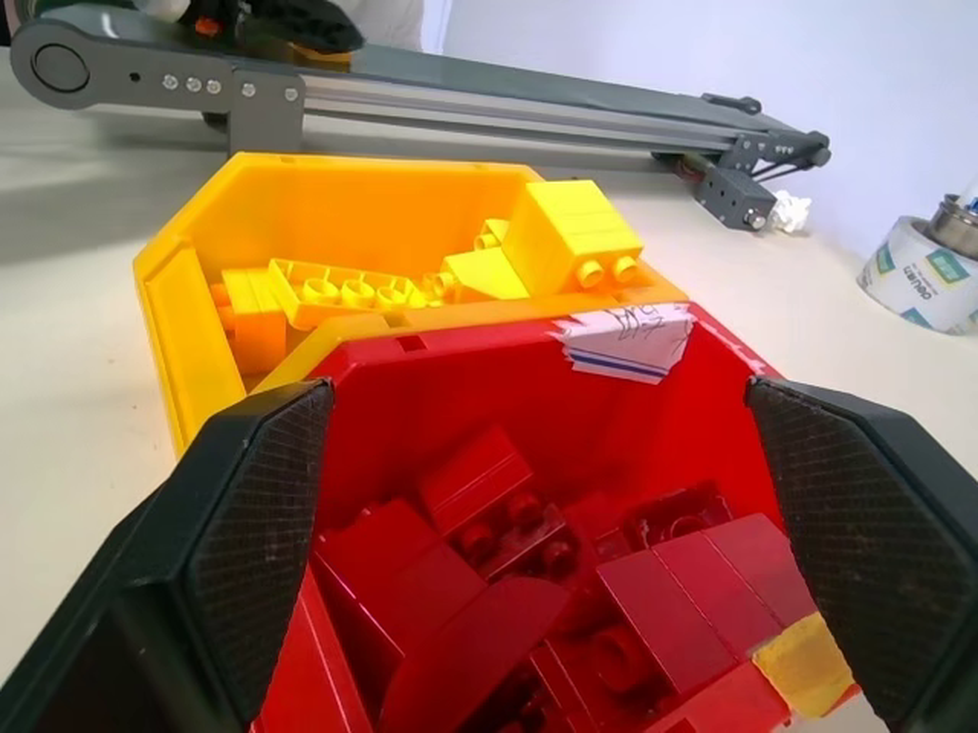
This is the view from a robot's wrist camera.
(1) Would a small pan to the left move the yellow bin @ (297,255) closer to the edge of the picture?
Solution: no
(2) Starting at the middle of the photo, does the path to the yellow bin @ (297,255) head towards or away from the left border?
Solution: towards
